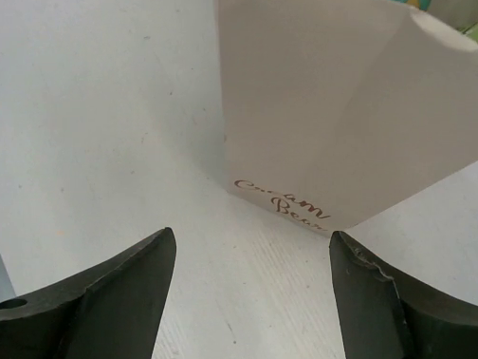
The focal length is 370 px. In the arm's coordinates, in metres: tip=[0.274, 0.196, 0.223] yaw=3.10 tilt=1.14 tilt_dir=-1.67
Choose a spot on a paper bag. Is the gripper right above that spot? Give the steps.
Paper bag: at (358, 100)
Where the gripper would land: (235, 269)
Gap right in the picture ≈ 0.039 m
Gap up in the picture ≈ 0.052 m
Picture right, in the arm's axes = (cos(yaw), sin(yaw)) = (cos(3.10), sin(3.10)) = (-0.999, 0.042)
Picture up, in the arm's axes = (-sin(yaw), cos(yaw)) = (-0.042, -0.999)
Move = gap right × picture right + gap up × picture up = 0.039 × (-0.999, 0.042) + 0.052 × (-0.042, -0.999) = (-0.041, -0.050) m
New position = tip + move = (0.274, 0.196) + (-0.041, -0.050) = (0.233, 0.146) m
Distance to move = √((-0.041)² + (-0.050)²) = 0.065 m
Lined up (within 0.02 m)? 0.065 ≥ 0.02, so no
